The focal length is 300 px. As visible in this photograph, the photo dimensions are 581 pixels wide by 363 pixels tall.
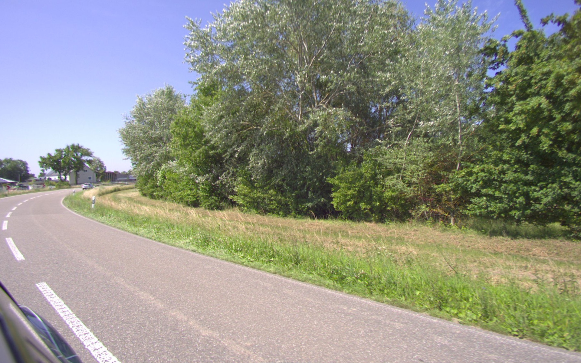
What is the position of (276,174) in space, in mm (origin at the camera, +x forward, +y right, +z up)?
(18042, -588, 314)

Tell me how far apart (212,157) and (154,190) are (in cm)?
1630

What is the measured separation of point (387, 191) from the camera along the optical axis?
14148mm

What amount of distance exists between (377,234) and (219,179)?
1398cm

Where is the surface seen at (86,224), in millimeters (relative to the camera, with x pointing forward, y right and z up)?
(12422, -8217, -1750)

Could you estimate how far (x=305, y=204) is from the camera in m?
17.3

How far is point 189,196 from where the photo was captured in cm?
2649

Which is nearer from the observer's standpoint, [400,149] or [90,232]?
[90,232]

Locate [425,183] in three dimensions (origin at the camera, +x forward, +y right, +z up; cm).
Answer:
(1278, 591, -11)

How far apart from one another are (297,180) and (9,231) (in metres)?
12.4

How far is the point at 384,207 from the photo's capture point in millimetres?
13947

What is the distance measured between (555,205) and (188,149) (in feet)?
85.8

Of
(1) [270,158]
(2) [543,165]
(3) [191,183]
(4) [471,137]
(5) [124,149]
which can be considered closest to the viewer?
(2) [543,165]

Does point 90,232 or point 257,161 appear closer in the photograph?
point 90,232

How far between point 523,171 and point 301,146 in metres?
11.7

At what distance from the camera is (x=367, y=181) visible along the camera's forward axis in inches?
569

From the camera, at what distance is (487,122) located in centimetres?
1168

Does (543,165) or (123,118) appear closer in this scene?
(543,165)

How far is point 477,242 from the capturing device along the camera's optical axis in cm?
1058

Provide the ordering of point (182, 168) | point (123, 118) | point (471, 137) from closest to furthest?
point (471, 137)
point (182, 168)
point (123, 118)

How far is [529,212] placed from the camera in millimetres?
9902

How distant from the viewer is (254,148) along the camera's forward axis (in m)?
19.8

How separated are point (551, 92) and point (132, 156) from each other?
3926cm
